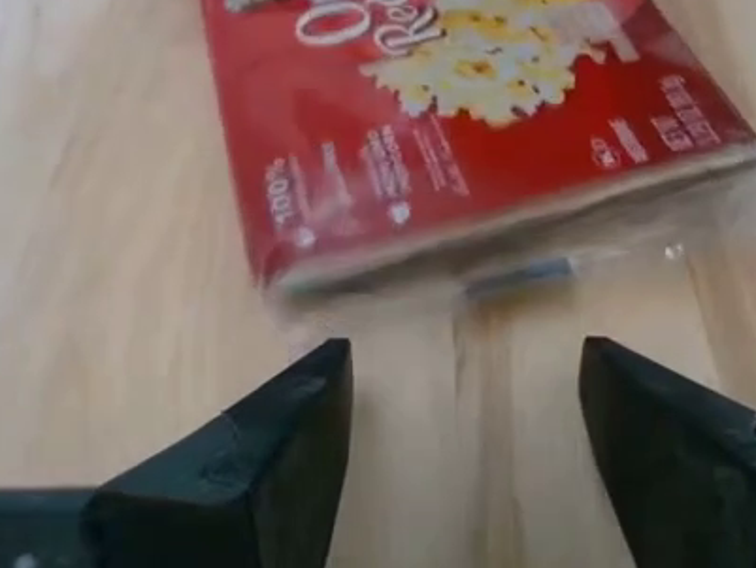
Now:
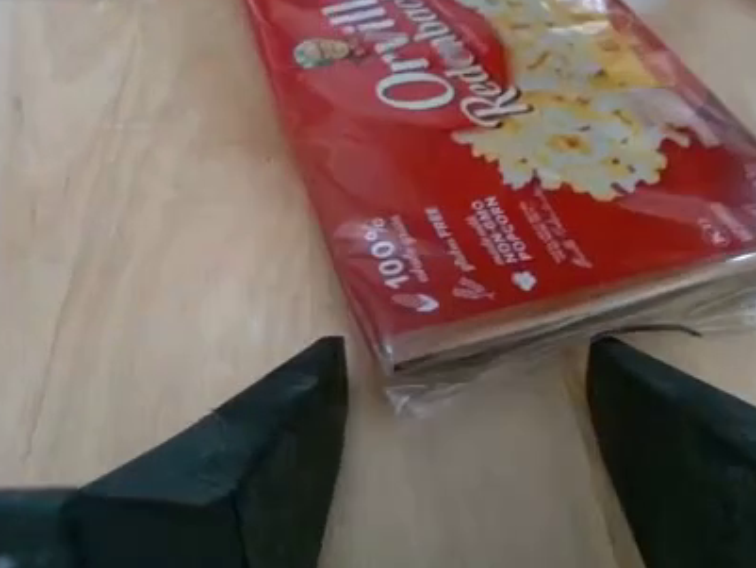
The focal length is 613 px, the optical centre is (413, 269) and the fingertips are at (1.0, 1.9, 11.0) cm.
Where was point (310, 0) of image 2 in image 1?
out of view
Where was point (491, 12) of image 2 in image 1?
out of view
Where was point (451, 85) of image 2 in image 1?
[368, 15]
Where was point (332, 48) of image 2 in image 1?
out of view
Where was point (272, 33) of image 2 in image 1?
out of view
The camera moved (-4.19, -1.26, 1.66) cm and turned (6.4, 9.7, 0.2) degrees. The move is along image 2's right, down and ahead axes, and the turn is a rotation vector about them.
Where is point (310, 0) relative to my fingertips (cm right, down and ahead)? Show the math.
Match in image 1: out of view, so can't triangulate
Estimated depth ≈ 14.1 cm
Right of the camera = (x - centre x) * depth / focal length = (310 - 413) * 14.1 / 613 = -2.4 cm
Down from the camera = (y - centre y) * depth / focal length = (0 - 269) * 14.1 / 613 = -6.2 cm
From the fingertips = (right, down, depth) - fingertips = (-2.4, -6.2, 14.1) - (1.0, 1.9, 11.0) = (-3.4, -8.1, 3.1) cm
Is that point where the fingertips would close? no
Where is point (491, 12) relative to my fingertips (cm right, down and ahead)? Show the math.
Match in image 1: out of view, so can't triangulate
Estimated depth ≈ 14.0 cm
Right of the camera = (x - centre x) * depth / focal length = (491 - 413) * 14.0 / 613 = 1.8 cm
Down from the camera = (y - centre y) * depth / focal length = (12 - 269) * 14.0 / 613 = -5.9 cm
From the fingertips = (right, down, depth) - fingertips = (1.8, -5.9, 14.0) - (1.0, 1.9, 11.0) = (0.8, -7.8, 3.0) cm
Is that point where the fingertips would close? no
